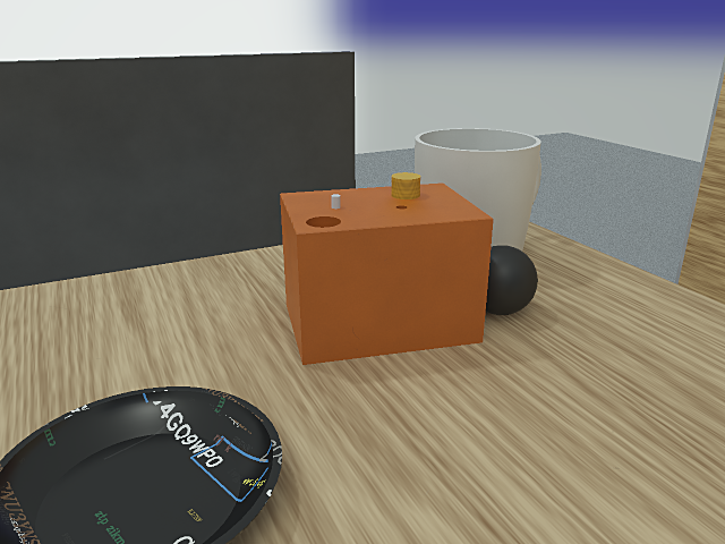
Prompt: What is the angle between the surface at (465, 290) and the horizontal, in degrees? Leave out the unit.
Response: 90

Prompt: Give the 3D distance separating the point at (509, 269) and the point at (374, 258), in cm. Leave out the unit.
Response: 9.0

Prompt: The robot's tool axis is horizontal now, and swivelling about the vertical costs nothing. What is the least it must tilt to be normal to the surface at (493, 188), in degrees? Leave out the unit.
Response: 1

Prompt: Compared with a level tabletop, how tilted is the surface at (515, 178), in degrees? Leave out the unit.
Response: 89

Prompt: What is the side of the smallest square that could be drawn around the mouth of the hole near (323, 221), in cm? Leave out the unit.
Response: 1.8

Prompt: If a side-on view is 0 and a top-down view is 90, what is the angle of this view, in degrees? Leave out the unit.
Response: 23

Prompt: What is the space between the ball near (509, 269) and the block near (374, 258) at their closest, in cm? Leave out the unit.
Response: 0.4

